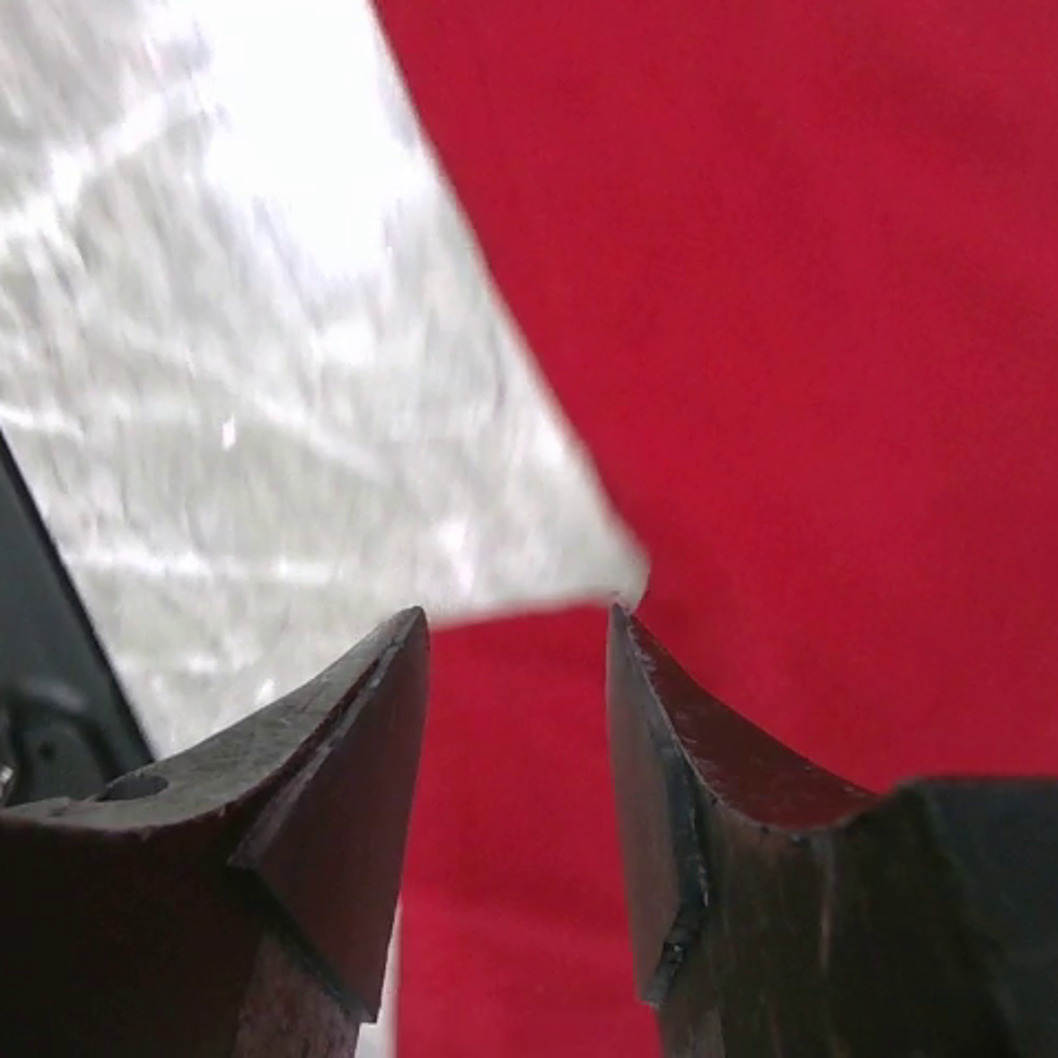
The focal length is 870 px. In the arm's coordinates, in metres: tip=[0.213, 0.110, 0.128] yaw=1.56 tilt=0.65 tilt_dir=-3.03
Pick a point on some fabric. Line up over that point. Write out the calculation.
Fabric: at (867, 276)
Going straight down, the gripper lands at: (568, 493)
Error right in the picture ≈ 0.085 m
Error up in the picture ≈ 0.064 m
Picture right, in the arm's axes = (cos(yaw), sin(yaw)) = (cos(1.56), sin(1.56)) = (0.011, 1.000)
Picture up, in the arm's axes = (-sin(yaw), cos(yaw)) = (-1.000, 0.011)
Move = error right * picture right + error up * picture up = 0.085 * (0.011, 1.000) + 0.064 * (-1.000, 0.011) = (-0.063, 0.086) m
Goal = tip + move = (0.213, 0.110) + (-0.063, 0.086) = (0.150, 0.196) m
Distance to move = sqrt((-0.063)^2 + 0.086^2) = 0.107 m
Lined up before moving (within 0.02 m)? 0.107 >= 0.02, so no
